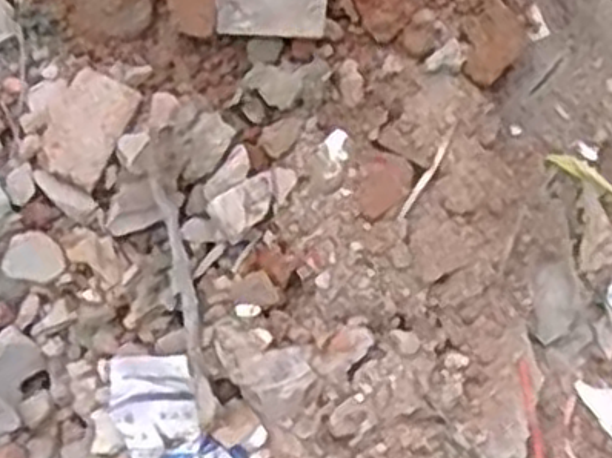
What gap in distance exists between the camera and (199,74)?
51.64 inches

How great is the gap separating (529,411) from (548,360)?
3.19 inches

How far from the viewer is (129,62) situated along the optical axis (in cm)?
130.2

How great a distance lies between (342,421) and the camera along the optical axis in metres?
1.21

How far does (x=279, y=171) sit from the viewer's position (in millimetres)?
1223

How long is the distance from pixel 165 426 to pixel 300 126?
0.39 m

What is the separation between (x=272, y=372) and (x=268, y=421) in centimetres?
5.7

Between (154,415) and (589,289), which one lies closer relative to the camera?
(154,415)

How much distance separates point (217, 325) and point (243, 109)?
10.59 inches

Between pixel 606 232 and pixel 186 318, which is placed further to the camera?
pixel 606 232

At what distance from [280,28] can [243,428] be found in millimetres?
485

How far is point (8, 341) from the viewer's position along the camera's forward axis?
1.23 m

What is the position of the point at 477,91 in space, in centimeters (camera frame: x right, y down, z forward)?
(21.1, -16.9, 124.5)

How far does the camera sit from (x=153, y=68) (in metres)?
1.31

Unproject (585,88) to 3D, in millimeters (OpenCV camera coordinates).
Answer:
(391, -197, 1417)

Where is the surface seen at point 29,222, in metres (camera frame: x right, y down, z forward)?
(-0.340, -0.009, 1.260)

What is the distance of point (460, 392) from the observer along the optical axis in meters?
1.24

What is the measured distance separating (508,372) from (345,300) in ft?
0.73

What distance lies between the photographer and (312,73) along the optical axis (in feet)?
4.06

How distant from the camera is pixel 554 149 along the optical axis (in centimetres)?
134.1
